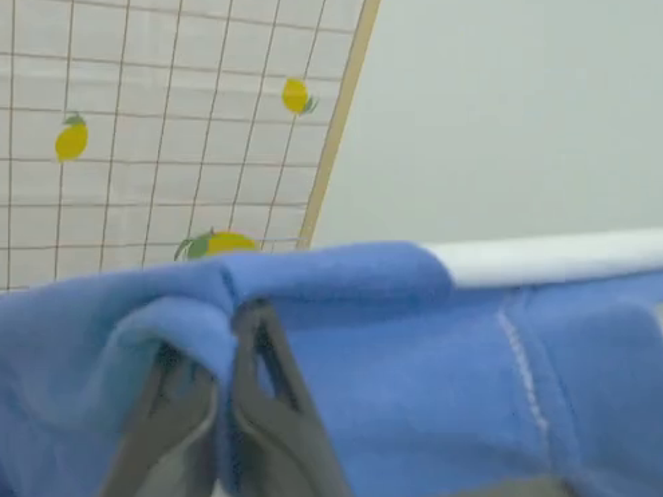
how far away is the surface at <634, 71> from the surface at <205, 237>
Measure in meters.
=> Looks like 0.846 m.
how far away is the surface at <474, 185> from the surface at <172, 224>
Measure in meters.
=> Looks like 0.627 m.
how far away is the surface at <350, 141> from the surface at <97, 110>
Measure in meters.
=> Looks like 0.461 m.
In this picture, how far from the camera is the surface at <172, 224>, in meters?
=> Looks like 0.709 m.
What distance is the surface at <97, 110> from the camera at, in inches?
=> 23.6 in from the camera.
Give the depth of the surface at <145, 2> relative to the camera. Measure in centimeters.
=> The camera is 57.2 cm from the surface at <145, 2>.
